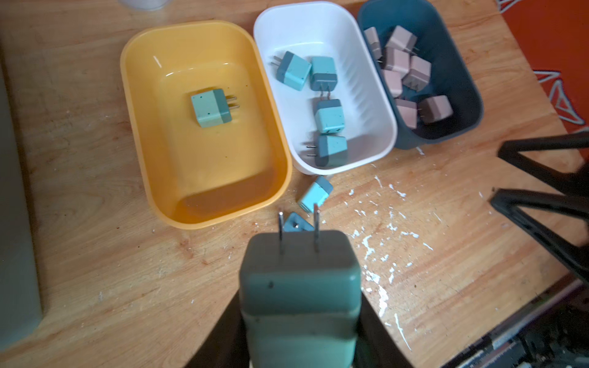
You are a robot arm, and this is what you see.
| estimated depth of the yellow tray at (127, 80) | 24.0 cm |
| estimated depth of the white tray at (379, 105) | 31.4 cm |
| estimated depth of the mint green plug at (300, 280) | 6.4 cm |
| estimated depth of pixel (185, 145) | 29.9 cm |
| estimated depth of pixel (536, 45) | 51.0 cm |
